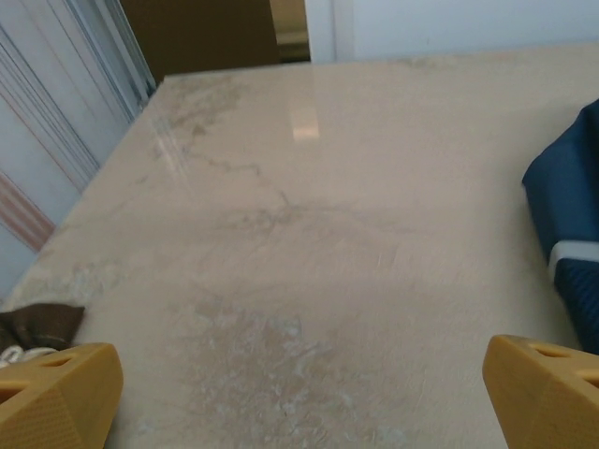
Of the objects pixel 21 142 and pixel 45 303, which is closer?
pixel 45 303

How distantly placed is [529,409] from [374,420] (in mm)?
121

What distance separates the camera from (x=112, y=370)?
9.1cm

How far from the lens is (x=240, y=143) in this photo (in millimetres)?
358

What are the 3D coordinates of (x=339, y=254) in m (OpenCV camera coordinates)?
(0.030, 0.021, 0.253)

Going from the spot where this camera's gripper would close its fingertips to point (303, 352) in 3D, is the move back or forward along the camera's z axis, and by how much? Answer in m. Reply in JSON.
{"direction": "forward", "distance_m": 0.117}

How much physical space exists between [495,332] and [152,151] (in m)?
0.336

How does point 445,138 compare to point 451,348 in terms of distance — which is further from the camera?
point 445,138

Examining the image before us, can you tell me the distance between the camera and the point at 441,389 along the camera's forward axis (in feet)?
0.613

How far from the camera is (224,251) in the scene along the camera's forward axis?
269mm

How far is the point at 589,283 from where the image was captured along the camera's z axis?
6.70 inches

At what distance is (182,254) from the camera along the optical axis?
0.272 metres

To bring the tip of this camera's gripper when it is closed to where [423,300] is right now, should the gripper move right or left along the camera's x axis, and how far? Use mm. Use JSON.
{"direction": "right", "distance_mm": 75}

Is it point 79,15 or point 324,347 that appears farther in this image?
point 79,15

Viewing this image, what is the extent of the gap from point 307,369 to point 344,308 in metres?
0.044

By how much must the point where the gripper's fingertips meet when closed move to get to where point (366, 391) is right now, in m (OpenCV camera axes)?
(0.035, 0.053, 0.099)

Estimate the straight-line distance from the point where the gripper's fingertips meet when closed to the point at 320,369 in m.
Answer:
0.119

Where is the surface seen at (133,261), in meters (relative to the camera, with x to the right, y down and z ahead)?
(-0.122, 0.028, 0.274)

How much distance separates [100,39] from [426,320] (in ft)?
1.521

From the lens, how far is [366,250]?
0.253 meters

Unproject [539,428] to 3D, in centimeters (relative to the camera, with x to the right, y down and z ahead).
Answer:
(4.9, 4.1, 7.4)

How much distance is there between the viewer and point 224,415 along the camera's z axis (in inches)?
7.59

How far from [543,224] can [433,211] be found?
71 mm

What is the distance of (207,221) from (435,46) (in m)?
0.392

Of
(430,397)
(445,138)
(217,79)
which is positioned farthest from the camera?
(217,79)

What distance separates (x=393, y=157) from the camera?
0.314 meters

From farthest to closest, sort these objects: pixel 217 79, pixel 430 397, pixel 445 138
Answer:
1. pixel 217 79
2. pixel 445 138
3. pixel 430 397
